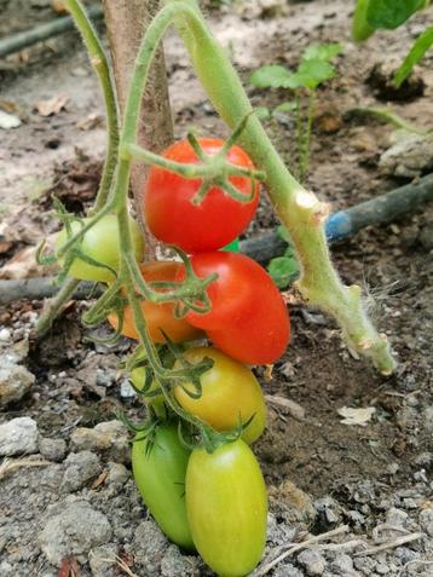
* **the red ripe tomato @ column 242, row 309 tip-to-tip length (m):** 0.061
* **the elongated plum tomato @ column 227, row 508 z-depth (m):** 0.597
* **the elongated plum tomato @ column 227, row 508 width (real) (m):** 0.039
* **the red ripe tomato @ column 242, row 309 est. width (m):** 0.040
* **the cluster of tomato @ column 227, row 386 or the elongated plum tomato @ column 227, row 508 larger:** cluster of tomato
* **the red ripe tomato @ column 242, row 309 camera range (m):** 0.588
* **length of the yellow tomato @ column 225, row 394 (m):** 0.056
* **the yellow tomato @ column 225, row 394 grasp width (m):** 0.035
